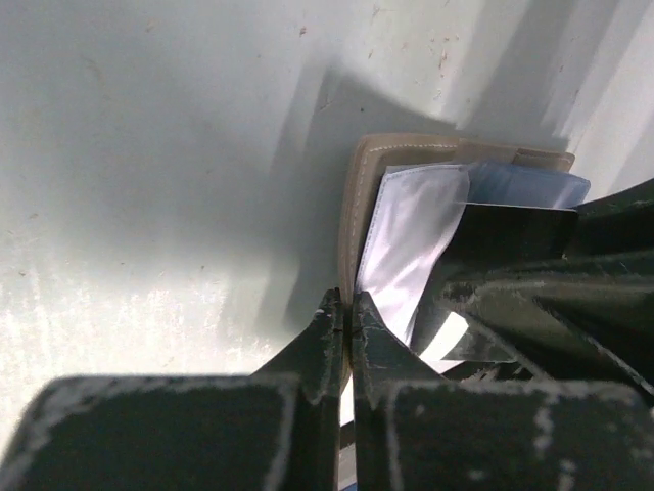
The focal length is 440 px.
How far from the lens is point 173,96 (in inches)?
3.64

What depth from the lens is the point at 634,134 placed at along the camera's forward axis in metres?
0.265

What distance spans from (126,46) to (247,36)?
24mm

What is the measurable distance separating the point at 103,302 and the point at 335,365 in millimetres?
61

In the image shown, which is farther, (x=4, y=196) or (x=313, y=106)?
(x=313, y=106)

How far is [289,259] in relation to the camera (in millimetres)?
140

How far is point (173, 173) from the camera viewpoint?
0.101 m

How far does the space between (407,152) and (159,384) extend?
0.115 m

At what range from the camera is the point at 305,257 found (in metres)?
0.144

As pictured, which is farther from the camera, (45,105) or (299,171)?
(299,171)

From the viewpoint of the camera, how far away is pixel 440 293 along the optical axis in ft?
0.560

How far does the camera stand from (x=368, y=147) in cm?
12.6

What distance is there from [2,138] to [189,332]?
0.070 metres

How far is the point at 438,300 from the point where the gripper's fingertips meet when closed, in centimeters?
4.4

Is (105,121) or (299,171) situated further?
(299,171)

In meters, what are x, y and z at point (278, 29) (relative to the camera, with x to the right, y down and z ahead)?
(-0.011, -0.048, 0.097)

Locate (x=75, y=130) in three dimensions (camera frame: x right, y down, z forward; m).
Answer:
(-0.047, -0.022, 0.086)

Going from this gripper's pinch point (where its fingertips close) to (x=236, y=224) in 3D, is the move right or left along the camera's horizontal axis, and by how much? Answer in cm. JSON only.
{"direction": "left", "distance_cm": 3.2}

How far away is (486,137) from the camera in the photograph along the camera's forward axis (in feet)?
0.550

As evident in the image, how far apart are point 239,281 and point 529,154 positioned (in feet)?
0.435

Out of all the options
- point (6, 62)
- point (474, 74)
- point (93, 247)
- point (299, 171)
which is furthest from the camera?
point (474, 74)

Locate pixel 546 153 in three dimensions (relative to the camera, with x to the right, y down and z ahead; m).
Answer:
(0.097, -0.041, 0.189)

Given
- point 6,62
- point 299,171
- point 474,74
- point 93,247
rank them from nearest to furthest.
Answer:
point 6,62 < point 93,247 < point 299,171 < point 474,74

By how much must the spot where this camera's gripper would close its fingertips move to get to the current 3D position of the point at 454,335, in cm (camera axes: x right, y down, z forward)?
(5.1, 2.2, 5.2)

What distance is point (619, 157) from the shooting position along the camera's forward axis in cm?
27.1

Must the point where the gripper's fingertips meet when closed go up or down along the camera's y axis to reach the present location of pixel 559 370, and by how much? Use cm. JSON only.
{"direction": "down", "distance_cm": 2.7}

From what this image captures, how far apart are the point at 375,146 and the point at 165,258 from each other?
0.213ft
